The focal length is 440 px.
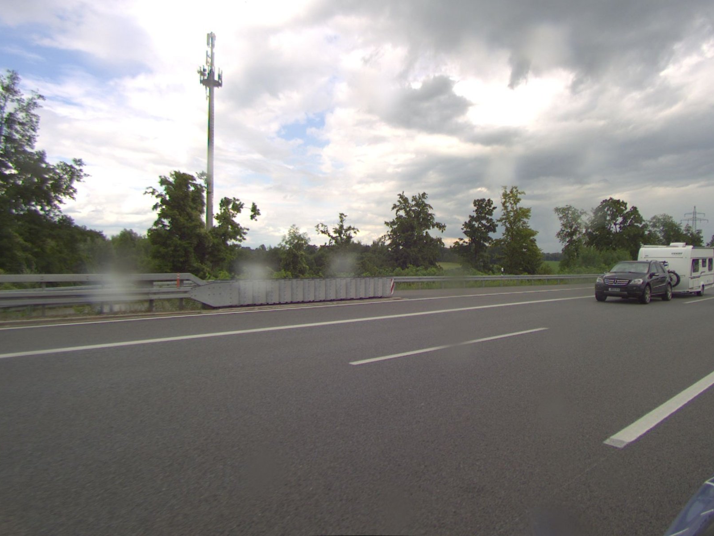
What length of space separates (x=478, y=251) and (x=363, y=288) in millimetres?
30233

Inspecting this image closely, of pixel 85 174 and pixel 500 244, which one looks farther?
pixel 500 244

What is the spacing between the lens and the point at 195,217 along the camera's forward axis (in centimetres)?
2935

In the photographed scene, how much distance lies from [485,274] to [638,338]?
98.6 ft

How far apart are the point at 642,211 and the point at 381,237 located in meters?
48.1

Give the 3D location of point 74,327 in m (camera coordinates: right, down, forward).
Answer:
(-6.51, 1.32, 10.33)

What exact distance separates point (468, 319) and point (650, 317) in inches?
205

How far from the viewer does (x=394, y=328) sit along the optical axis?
33.5 feet

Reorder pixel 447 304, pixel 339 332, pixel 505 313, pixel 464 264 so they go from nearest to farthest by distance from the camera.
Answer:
pixel 339 332 < pixel 505 313 < pixel 447 304 < pixel 464 264

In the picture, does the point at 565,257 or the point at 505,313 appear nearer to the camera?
the point at 505,313

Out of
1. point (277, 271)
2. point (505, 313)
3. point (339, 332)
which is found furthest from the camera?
point (277, 271)

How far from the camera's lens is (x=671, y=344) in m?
8.06

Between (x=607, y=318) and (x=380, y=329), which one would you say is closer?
(x=380, y=329)

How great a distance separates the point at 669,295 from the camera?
1935cm

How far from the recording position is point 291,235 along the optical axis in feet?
103

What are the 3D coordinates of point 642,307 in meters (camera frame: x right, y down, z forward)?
(9.93, 1.32, 15.24)

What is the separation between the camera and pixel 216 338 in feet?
28.8

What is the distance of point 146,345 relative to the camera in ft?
26.7

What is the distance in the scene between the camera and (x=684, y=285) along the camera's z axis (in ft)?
69.2

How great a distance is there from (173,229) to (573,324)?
24.5m

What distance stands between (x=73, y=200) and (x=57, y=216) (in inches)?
55.9

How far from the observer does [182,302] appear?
14047mm

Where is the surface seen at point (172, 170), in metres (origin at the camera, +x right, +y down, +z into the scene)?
(-12.41, -6.30, 30.02)
